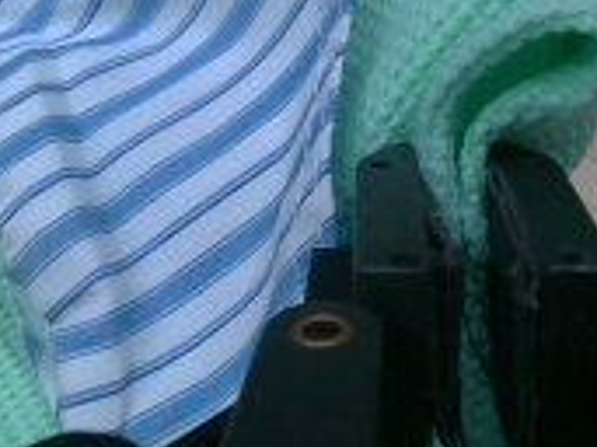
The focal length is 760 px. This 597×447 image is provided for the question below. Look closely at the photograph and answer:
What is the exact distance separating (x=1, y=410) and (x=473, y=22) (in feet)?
0.281

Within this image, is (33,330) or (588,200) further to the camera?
(588,200)

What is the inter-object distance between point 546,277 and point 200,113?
0.228ft

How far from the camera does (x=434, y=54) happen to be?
9.4cm

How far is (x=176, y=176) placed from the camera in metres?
0.118

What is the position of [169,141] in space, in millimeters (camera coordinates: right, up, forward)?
(-20, 13, 122)

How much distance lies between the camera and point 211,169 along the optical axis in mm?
118

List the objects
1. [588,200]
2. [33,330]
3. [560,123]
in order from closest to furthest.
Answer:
[560,123], [33,330], [588,200]

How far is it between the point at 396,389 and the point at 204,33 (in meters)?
0.076

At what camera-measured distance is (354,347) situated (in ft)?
0.219

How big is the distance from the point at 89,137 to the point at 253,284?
1.46 inches

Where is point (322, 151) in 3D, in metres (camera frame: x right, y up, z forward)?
(0.004, 0.011, 0.112)

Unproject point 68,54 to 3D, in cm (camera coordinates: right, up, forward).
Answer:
(-4.0, 3.0, 13.6)

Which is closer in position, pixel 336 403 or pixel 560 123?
pixel 336 403

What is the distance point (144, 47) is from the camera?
0.134 metres

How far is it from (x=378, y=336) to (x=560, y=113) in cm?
4.2

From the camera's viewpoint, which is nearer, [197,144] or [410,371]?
[410,371]

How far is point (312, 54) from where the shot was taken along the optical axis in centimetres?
11.6

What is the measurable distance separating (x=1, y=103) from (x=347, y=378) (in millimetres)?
82

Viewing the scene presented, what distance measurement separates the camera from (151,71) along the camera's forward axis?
0.131 meters

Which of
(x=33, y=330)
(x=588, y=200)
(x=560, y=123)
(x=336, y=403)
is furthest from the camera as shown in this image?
(x=588, y=200)

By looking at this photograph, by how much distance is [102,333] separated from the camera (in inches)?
4.18

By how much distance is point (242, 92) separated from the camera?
0.402ft
